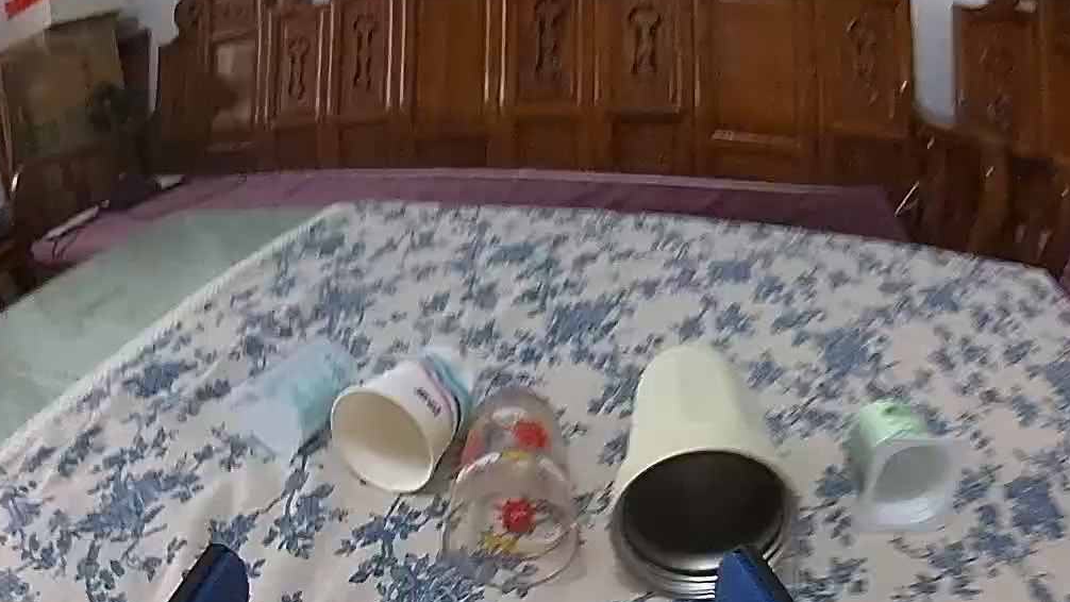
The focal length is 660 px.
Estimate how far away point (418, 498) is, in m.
0.388
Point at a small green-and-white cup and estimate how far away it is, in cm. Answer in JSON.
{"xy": [900, 456], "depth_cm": 29.8}
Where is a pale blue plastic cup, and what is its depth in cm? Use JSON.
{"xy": [298, 393], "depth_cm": 42.8}
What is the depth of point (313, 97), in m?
1.605
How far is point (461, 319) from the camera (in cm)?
57.4
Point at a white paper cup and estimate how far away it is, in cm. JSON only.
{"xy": [394, 423], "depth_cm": 38.0}
